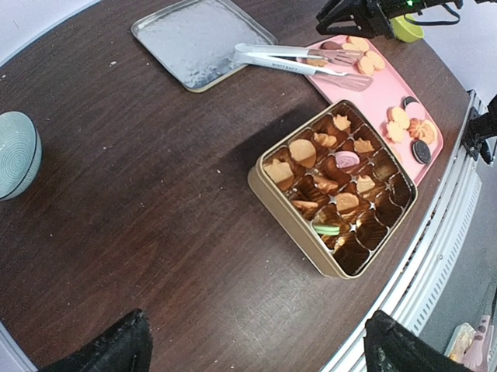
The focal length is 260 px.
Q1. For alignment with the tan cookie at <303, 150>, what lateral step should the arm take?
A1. Right by 5.5 cm

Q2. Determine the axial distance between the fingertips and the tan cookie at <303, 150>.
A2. 24.8 cm

